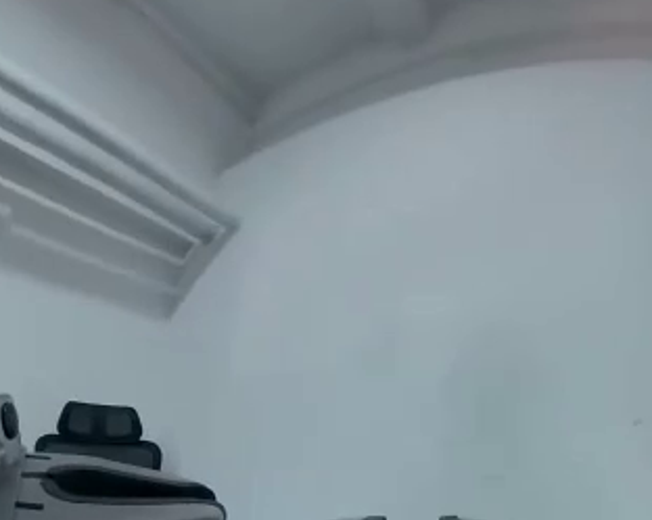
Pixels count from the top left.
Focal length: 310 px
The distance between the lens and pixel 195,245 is 1859 mm.
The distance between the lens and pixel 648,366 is 476 mm.
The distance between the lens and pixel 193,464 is 1178 mm.
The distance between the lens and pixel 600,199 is 742 mm.
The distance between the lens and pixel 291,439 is 950 mm.
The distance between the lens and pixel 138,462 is 1114 mm.
